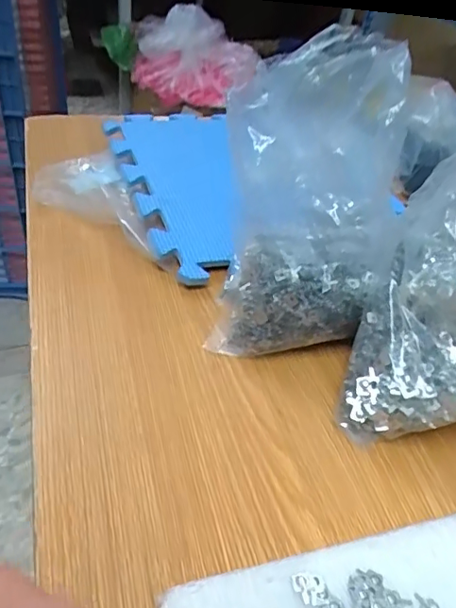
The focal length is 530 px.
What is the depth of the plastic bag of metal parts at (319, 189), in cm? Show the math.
Edges: (329, 26), (300, 348)
Real size ≈ 23.5 cm
Size in the image = √((329 - 300)² + (348 - 26)²) = 323 px
Depth = focal length × real size / size in the image = 530 × 23.5 / 323 = 38.6 cm
